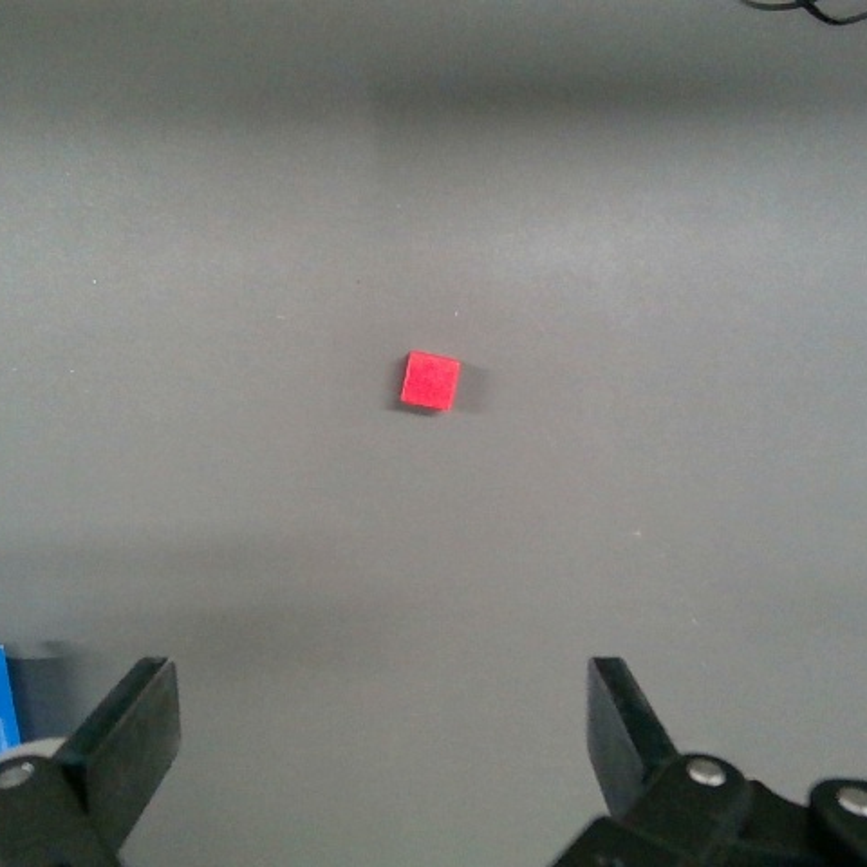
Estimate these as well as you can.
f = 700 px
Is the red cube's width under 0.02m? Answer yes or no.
No.

